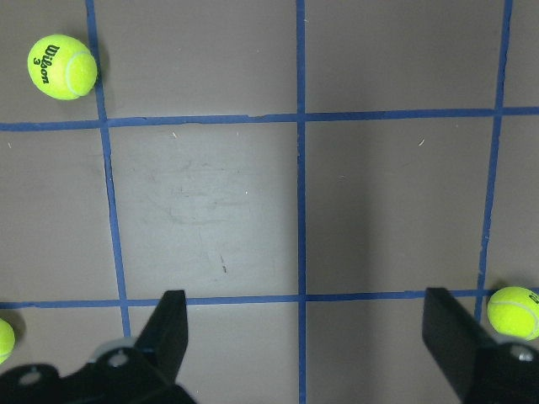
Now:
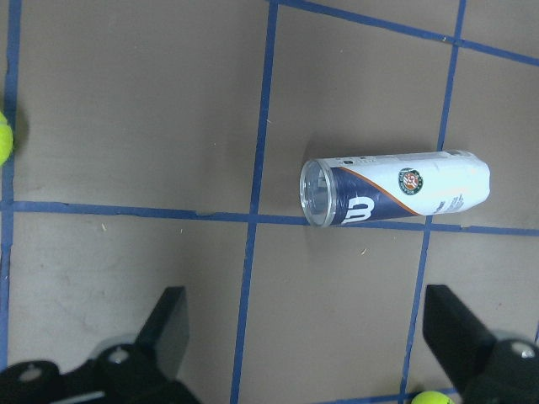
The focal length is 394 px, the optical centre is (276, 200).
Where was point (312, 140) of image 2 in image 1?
[351, 32]
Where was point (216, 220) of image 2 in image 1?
[267, 121]
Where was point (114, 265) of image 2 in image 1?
[186, 166]
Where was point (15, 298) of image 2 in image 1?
[119, 195]
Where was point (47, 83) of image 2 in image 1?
[116, 18]
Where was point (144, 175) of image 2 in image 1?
[200, 86]
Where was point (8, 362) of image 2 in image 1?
[121, 245]
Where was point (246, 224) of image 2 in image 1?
[295, 123]
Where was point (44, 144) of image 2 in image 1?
[121, 69]
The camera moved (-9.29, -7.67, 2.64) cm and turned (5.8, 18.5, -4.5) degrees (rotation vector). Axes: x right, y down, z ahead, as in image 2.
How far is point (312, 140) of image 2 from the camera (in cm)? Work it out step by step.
Match in image 1: (351, 32)
Lens distortion: small
Corrected for the turn = (351, 32) rotated by (-5.8, -18.5, 4.5) degrees = (233, 81)
Parallax in x = 233 - 312 = -79 px
Pixels from centre = 233 - 276 = -43 px
Depth = (focal length * move right - pixels from centre * move ahead) / parallax = (394 * (-9.29) - (-43) * 2.64) / (-79) = (-3660.26 - (-113.52)) / (-79) = -3546.74 / (-79) = 44.9 cm
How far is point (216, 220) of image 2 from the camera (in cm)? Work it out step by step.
Match in image 1: (267, 121)
Lens distortion: small
Corrected for the turn = (267, 121) rotated by (-5.8, -18.5, 4.5) degrees = (140, 153)
Parallax in x = 140 - 216 = -76 px
Pixels from centre = 140 - 276 = -136 px
Depth = (focal length * move right - pixels from centre * move ahead) / parallax = (394 * (-9.29) - (-136) * 2.64) / (-76) = (-3660.26 - (-359.04)) / (-76) = -3301.22 / (-76) = 43.4 cm
